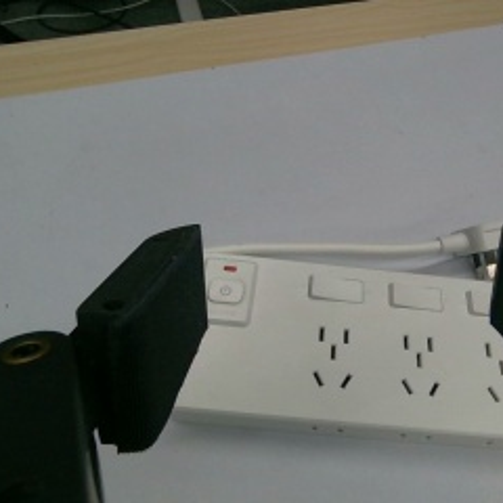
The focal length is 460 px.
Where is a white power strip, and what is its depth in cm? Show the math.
Pixel: (348, 351)
Edge pixels: (381, 437), (397, 272)
Size in pixels = √((397 - 381)² + (437 - 272)²) = 166 px
Physical size ≈ 8.7 cm
Distance from the camera = focal length × physical size / size in pixels = 460 × 8.7 / 166 = 24.1 cm
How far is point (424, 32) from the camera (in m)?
0.456
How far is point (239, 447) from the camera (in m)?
0.224
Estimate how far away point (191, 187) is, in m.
0.305
